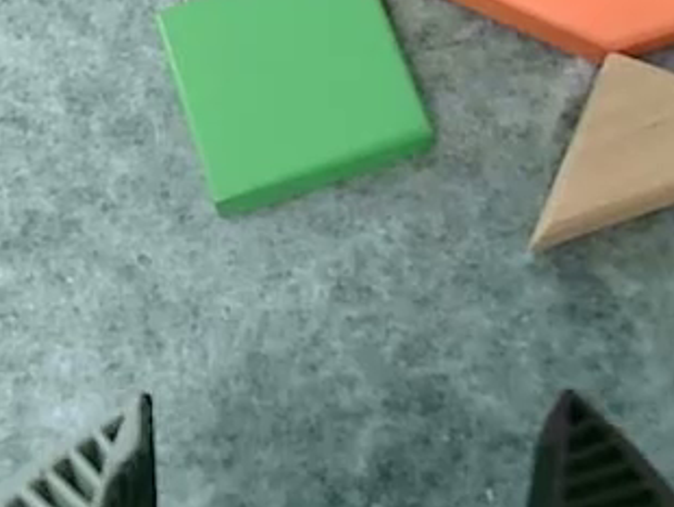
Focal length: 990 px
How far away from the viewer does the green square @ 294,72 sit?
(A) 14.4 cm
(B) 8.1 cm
(A)

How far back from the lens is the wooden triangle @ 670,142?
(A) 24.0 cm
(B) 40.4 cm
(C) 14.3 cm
(C)

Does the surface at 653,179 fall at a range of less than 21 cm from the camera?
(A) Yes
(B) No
(A)

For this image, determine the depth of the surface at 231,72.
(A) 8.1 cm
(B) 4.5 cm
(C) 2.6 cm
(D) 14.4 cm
(D)

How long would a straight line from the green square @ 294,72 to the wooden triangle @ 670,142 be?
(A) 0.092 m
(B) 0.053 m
(B)

